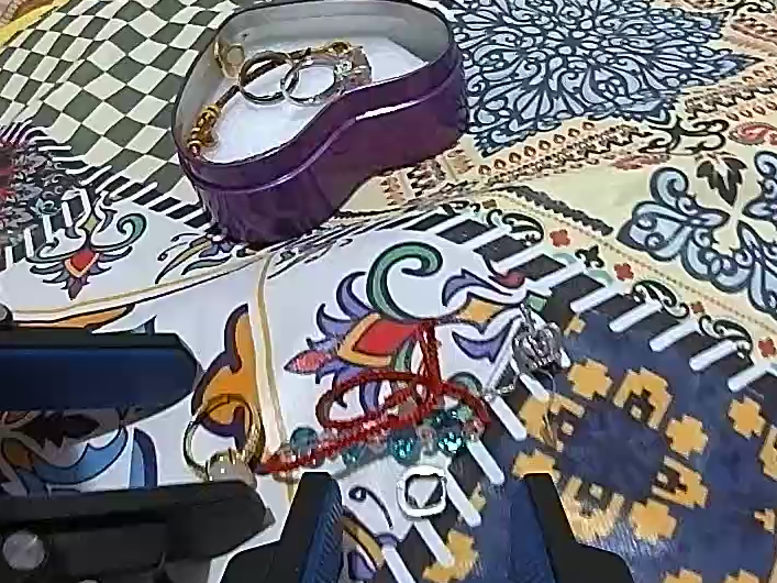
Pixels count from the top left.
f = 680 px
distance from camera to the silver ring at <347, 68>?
Around 22.2 cm.
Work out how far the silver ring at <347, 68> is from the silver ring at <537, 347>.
Roughly 13.0 cm.
